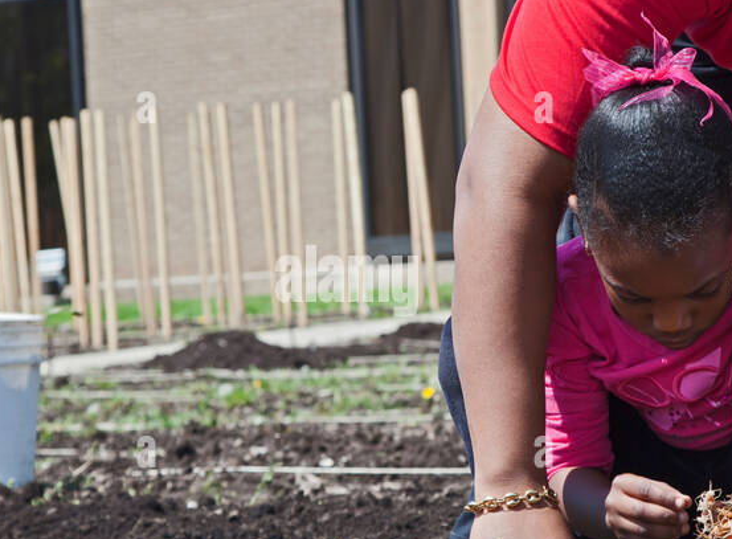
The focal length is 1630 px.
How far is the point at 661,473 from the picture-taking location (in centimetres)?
255

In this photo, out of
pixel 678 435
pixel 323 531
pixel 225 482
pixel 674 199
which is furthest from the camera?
pixel 225 482

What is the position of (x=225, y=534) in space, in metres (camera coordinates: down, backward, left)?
(0.60, -3.65, 0.32)

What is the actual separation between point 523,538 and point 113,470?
3.06 m

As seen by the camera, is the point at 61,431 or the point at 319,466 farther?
the point at 61,431

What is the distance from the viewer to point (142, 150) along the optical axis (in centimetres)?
1368

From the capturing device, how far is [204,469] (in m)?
4.98

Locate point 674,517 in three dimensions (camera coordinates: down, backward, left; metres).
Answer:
(0.33, -2.14, -0.41)

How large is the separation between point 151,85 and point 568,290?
11.7 meters

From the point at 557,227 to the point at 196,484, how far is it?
2.62m

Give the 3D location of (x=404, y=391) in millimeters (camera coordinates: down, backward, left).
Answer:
(512, -6822, -161)

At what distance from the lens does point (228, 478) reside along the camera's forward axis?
15.7 ft

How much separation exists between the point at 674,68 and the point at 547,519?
0.62 metres

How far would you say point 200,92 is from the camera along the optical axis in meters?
13.7

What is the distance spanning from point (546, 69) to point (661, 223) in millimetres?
260

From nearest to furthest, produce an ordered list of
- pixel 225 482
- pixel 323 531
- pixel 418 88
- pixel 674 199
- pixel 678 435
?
pixel 674 199
pixel 678 435
pixel 323 531
pixel 225 482
pixel 418 88

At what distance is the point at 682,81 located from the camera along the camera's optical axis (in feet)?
7.04

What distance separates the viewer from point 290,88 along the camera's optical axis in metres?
13.5

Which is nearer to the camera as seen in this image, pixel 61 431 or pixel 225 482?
pixel 225 482

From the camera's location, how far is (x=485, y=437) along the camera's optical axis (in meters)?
2.21

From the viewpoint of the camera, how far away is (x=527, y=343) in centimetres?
222

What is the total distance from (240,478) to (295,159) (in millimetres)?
5357

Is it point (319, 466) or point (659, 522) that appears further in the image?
point (319, 466)
